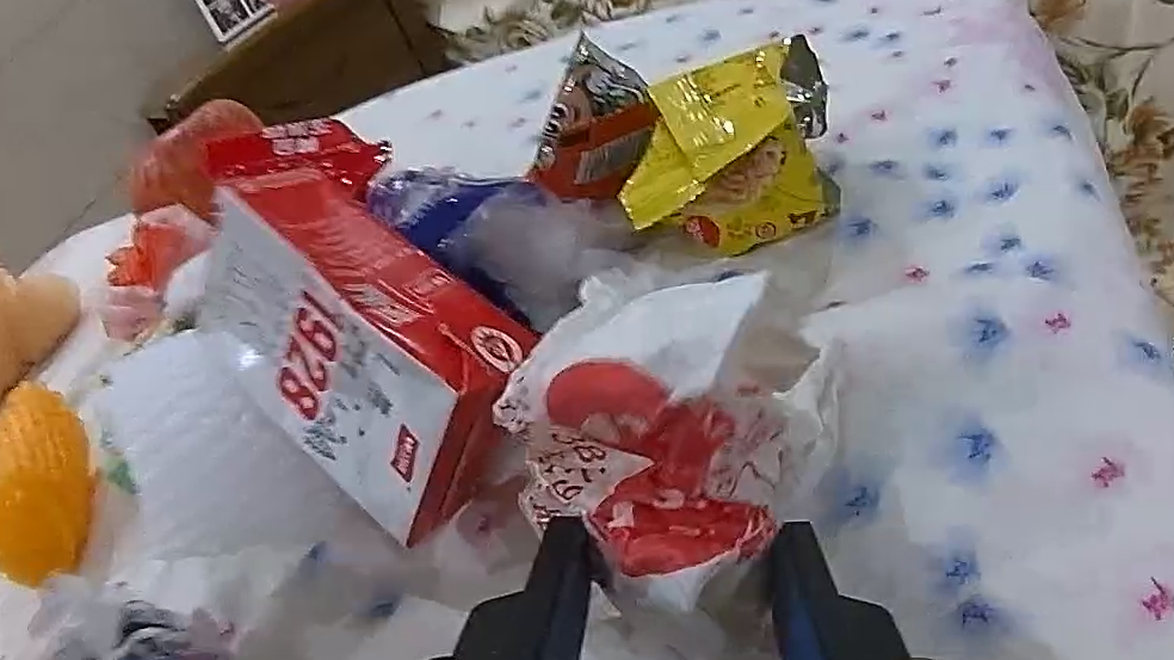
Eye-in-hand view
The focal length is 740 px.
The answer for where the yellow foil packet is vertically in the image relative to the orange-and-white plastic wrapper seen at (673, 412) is up.
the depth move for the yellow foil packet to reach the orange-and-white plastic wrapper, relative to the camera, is closer
